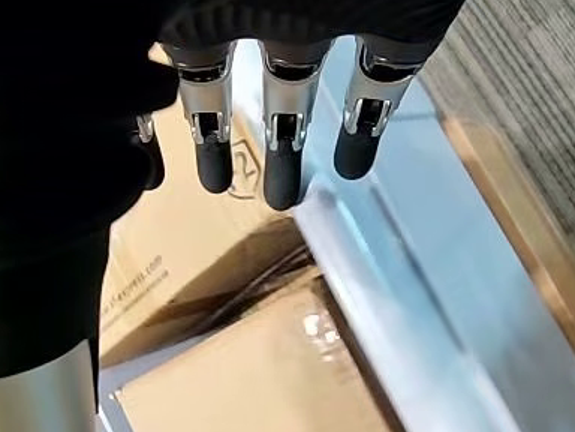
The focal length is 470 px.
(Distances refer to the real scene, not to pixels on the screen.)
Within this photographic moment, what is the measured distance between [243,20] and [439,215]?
0.177m

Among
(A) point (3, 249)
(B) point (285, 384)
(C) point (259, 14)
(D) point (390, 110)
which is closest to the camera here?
(A) point (3, 249)

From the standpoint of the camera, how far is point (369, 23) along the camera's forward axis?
8.5 cm

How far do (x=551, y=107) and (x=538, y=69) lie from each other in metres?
0.050

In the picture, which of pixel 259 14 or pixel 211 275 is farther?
pixel 211 275

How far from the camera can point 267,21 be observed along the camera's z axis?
0.079 meters

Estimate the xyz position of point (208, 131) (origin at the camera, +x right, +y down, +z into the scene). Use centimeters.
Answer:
(-2.5, -2.7, 15.4)

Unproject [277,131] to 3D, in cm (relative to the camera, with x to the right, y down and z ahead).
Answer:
(-0.3, -2.6, 15.4)

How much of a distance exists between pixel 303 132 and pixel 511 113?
554 millimetres

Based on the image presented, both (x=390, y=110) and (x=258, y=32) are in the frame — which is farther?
(x=390, y=110)

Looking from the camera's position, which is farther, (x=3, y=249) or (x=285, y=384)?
(x=285, y=384)

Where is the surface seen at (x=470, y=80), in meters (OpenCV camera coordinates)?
(0.238, -0.174, 0.659)

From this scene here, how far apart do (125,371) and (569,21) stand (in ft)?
2.052

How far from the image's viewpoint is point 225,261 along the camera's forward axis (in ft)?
0.870

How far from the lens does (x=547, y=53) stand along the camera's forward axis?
2.006 feet

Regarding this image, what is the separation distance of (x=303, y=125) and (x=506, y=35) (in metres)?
0.588

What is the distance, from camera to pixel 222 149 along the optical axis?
16.1 cm

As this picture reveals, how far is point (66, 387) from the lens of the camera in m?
0.065

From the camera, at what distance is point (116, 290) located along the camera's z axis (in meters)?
0.321

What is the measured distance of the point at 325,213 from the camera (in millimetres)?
169

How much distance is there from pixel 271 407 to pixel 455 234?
5.83 inches

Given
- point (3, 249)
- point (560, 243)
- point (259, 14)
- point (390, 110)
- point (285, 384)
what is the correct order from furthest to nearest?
1. point (560, 243)
2. point (285, 384)
3. point (390, 110)
4. point (259, 14)
5. point (3, 249)

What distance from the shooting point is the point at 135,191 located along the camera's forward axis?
0.202 ft
